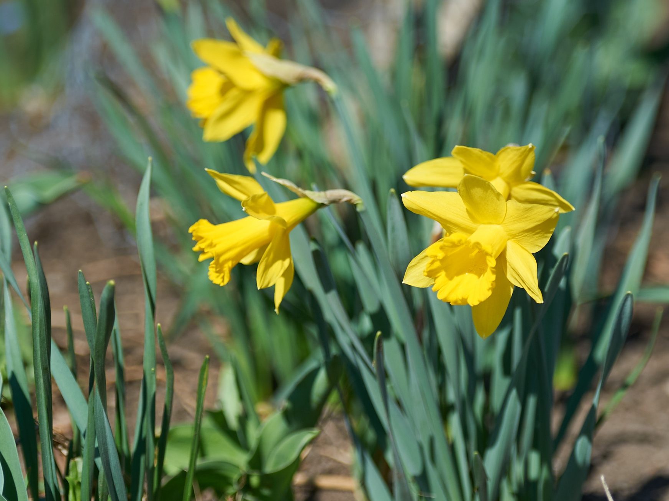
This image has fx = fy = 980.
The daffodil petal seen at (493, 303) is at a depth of 46.1 cm.
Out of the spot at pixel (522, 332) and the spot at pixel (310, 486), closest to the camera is the spot at pixel (522, 332).
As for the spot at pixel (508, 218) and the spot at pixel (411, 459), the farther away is the spot at pixel (411, 459).
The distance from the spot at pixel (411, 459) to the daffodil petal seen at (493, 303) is 11.2 cm.
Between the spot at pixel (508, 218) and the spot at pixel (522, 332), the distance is 7.3 cm.
